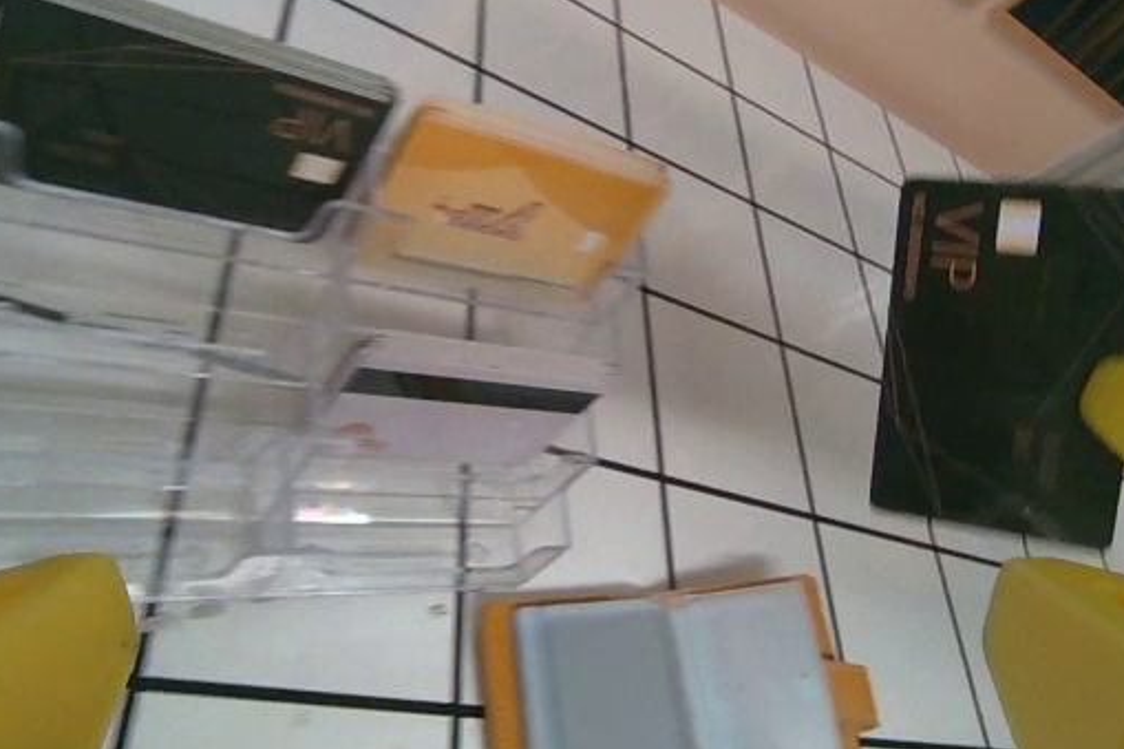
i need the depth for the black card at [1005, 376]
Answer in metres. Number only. 0.201
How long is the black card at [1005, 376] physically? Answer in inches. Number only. 3.2
